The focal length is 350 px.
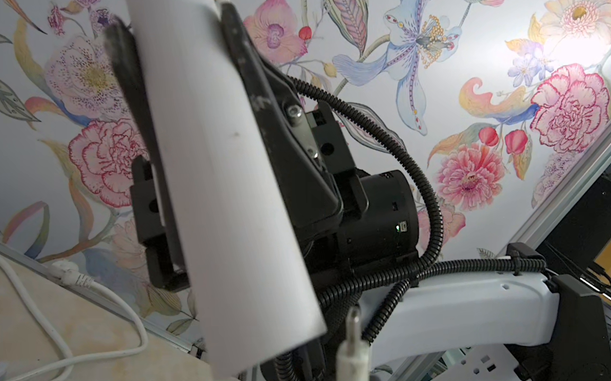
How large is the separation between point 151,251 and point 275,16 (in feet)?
1.447

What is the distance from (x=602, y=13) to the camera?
544mm

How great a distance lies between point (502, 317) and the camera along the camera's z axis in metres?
0.258

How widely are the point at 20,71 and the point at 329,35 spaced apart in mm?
412

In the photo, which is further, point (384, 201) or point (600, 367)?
point (600, 367)

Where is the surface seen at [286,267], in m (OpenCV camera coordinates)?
(-0.004, 0.015, 0.076)

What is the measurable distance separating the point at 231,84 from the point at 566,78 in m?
0.695

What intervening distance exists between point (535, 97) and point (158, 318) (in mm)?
735

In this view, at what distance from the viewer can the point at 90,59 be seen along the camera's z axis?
1.723ft

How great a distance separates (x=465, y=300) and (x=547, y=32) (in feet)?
1.711

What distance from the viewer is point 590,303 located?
24.8cm

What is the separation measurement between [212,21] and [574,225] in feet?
2.648

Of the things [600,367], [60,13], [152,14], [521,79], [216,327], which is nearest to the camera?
[216,327]

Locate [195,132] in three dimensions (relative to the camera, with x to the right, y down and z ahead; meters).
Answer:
(-0.023, -0.012, 0.083)

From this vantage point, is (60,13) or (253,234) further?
(60,13)

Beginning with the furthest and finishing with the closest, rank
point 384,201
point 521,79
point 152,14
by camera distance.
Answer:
point 521,79
point 384,201
point 152,14

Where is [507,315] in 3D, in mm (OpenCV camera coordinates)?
(158, 92, 258)

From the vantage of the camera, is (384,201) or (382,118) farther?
(382,118)

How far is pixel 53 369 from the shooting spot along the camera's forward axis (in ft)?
1.384

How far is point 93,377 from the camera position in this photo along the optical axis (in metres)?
0.442

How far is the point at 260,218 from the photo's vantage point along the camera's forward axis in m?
0.078

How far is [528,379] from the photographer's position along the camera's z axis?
11.10 inches

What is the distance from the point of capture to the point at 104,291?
53.6 centimetres
